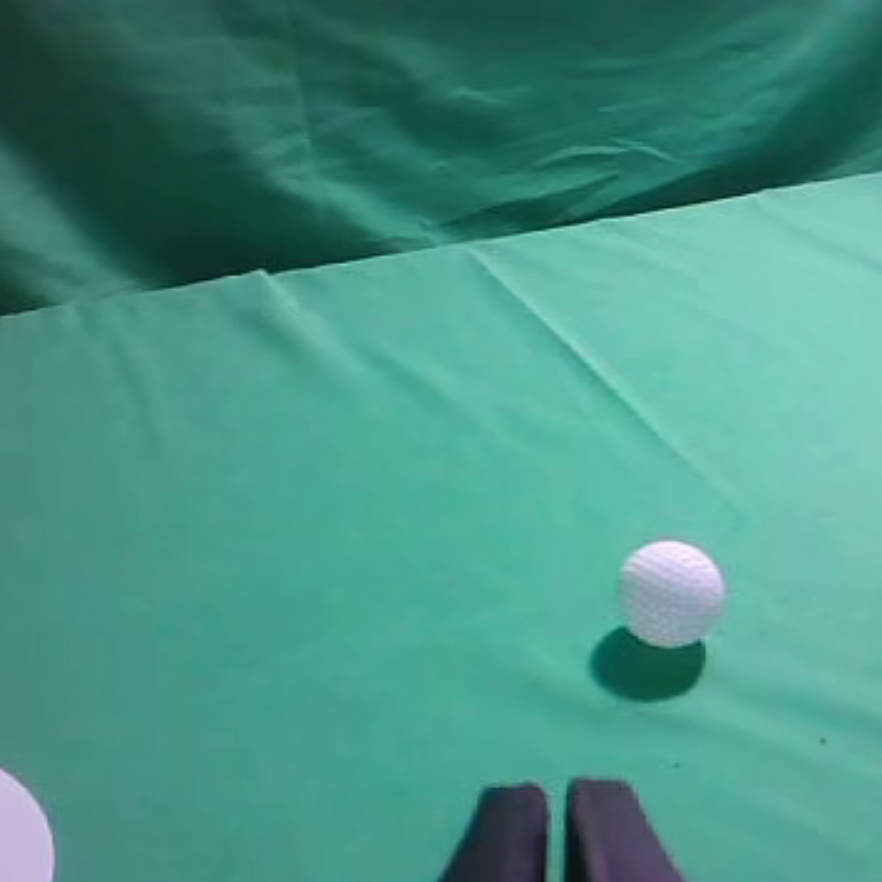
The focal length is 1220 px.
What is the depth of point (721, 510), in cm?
55.1
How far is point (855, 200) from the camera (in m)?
0.886
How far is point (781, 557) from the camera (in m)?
0.521
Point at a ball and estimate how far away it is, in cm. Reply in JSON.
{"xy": [674, 590], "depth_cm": 44.6}
